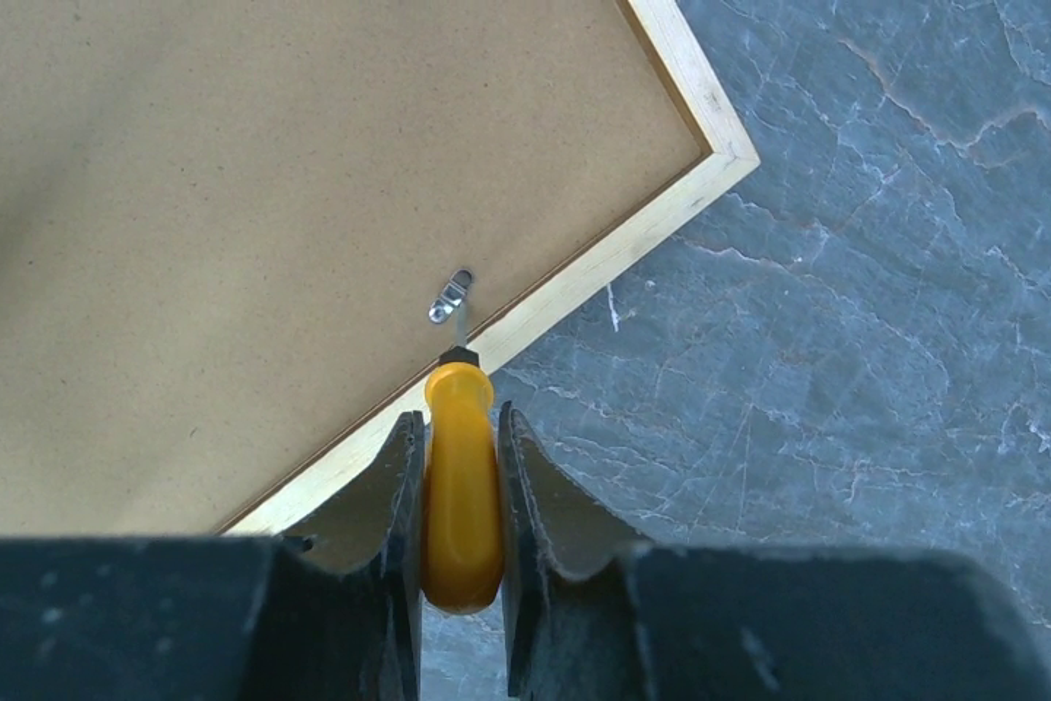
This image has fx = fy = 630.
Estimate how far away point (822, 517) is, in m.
0.300
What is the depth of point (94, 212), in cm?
20.9
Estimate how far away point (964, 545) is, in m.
0.320
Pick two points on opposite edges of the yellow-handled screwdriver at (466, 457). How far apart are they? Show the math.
Real size ≈ 1.2 cm
Edges: (428, 457), (495, 457)
Size in the image = 495 − 428 = 67 px
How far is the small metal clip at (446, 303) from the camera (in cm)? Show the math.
Real size ≈ 2.3 cm
Edges: (433, 323), (468, 272)
Size in the image = √((468 − 433)² + (323 − 272)²) = 62 px
Distance = focal length × real size / size in the image = 630 × 2.3 / 62 = 23.4 cm
